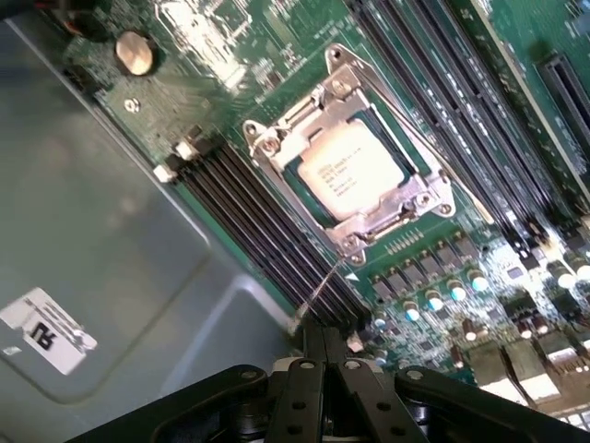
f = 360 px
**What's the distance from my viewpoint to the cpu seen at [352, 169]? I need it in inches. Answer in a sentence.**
Measured from the camera, the cpu seen at [352, 169] is 7.2 inches away.

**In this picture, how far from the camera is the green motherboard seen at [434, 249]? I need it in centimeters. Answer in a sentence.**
Along the camera's viewing axis, the green motherboard seen at [434, 249] is 20.0 centimeters out.

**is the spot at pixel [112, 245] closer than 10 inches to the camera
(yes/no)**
Yes

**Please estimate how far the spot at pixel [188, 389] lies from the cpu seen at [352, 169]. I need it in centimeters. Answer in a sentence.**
The Euclidean distance from the spot at pixel [188, 389] to the cpu seen at [352, 169] measures 12.8 centimeters.

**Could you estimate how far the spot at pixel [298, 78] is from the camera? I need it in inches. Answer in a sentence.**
The z-distance from the camera to the spot at pixel [298, 78] is 7.0 inches.

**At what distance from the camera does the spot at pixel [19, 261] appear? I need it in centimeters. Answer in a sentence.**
Measured from the camera, the spot at pixel [19, 261] is 13.2 centimeters away.

